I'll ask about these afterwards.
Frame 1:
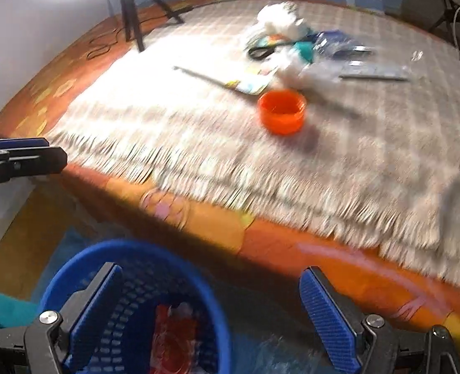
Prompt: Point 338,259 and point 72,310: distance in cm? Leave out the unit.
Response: 18.0

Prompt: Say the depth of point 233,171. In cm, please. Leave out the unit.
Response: 24.0

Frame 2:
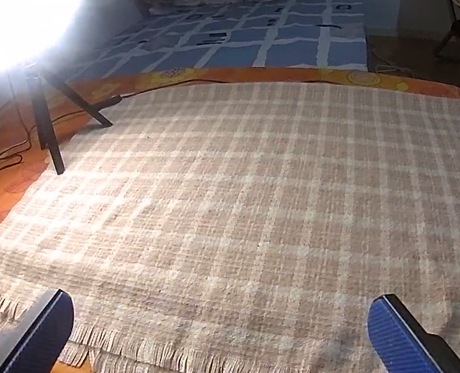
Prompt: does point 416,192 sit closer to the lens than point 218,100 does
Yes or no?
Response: yes

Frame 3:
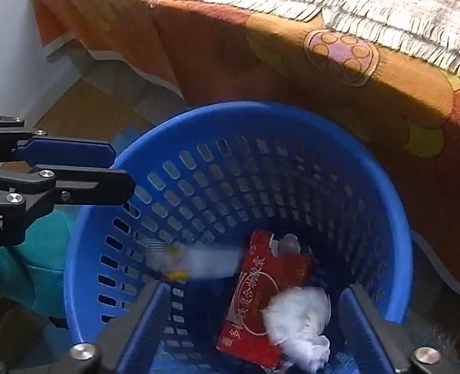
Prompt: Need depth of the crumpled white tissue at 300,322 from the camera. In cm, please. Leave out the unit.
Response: 32.9

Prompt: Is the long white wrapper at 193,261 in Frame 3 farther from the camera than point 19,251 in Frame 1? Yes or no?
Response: no

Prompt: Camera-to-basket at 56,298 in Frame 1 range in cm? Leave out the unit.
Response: 25.6

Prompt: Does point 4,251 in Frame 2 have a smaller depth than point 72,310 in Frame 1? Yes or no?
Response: no

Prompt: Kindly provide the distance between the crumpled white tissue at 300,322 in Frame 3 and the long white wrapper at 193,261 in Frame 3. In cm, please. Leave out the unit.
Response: 13.5

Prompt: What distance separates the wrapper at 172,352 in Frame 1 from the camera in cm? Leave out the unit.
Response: 35.2

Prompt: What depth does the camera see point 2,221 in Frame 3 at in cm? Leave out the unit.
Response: 10.1

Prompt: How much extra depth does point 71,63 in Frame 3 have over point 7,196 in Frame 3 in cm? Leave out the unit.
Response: 72.3

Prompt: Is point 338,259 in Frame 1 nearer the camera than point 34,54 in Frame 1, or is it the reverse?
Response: point 338,259 in Frame 1

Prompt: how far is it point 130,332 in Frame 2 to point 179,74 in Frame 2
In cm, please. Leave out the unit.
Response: 59.4

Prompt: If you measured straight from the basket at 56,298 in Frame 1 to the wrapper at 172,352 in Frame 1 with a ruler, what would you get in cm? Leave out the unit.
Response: 20.9

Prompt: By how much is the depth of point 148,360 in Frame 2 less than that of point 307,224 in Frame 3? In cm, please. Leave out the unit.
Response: 12.1

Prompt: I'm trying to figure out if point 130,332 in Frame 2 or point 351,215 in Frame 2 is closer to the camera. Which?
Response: point 130,332 in Frame 2

